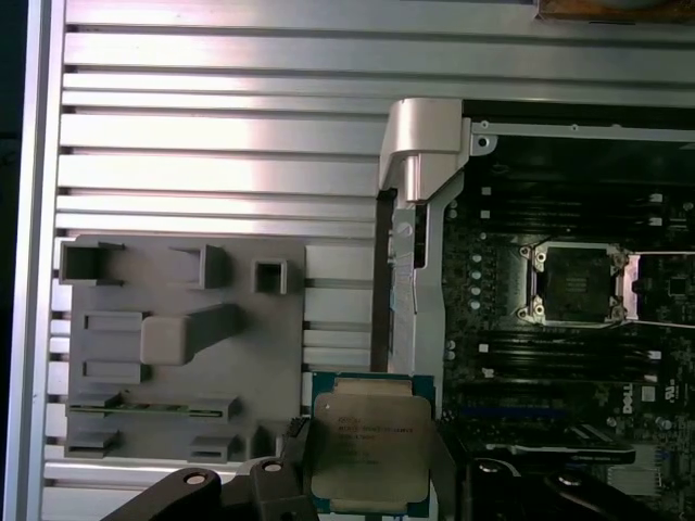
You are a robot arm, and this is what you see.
Is it pixel x=404, y=159 or pixel x=169, y=415 that's farther from the camera?
pixel x=169, y=415
distance from camera to pixel x=235, y=432 in cm? Number only.
39.6
depth of pixel x=34, y=308
In cm, please. Number only.
40.9
What's the distance between pixel x=111, y=417 and pixel x=235, y=432 in cm? Number only.
11.7
Pixel x=111, y=417 — depth in cm? Number only.
39.8
is pixel x=95, y=189 further away than 80 centimetres from cam
Write 1 for yes and 0 for no.
0
Can you tell how far pixel x=478, y=55 is from the camera in cm? Number only.
40.7
